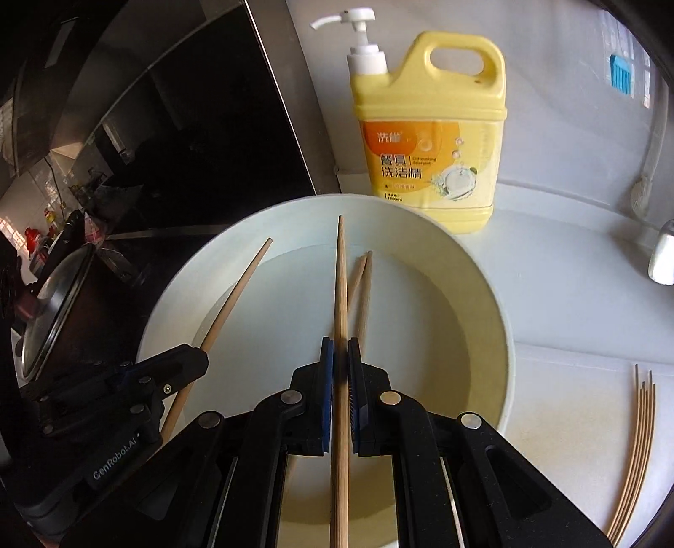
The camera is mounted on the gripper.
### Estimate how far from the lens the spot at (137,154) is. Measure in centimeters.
29.9

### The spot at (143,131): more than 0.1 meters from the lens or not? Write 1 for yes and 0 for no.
1

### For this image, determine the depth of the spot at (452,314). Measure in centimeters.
19.9

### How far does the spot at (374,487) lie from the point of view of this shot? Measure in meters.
0.137

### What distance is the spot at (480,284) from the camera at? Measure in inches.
6.1

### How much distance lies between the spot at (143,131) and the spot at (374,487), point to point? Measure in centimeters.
50.4

